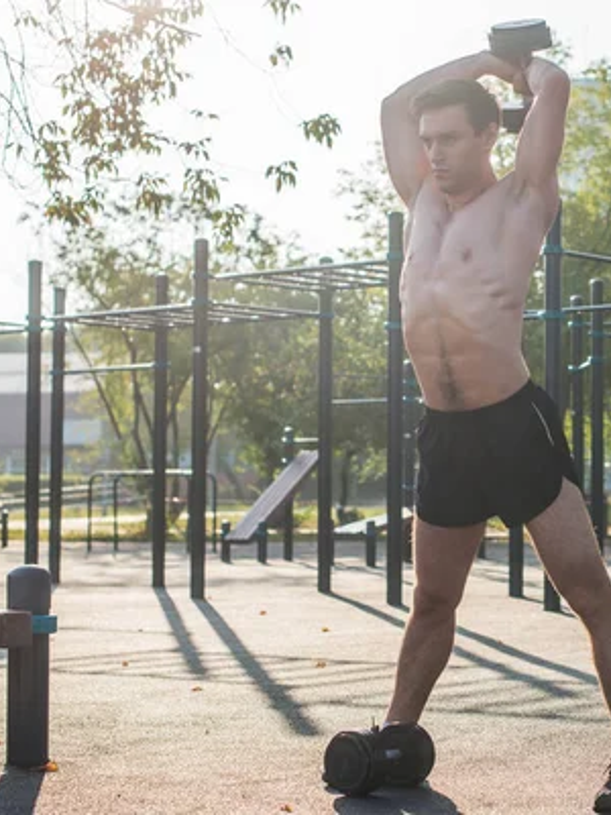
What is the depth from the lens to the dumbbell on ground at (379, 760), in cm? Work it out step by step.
Opposite edges: (322, 769), (435, 752)
Physical size across the view ≈ 32.1 cm
Size in pixels = sqrt((435 - 322)^2 + (769 - 752)^2) = 114 px
Focal length ≈ 1600 px
Distance from the camera = focal length * physical size / size in pixels = 1600 * 32.1 / 114 = 450.5 cm
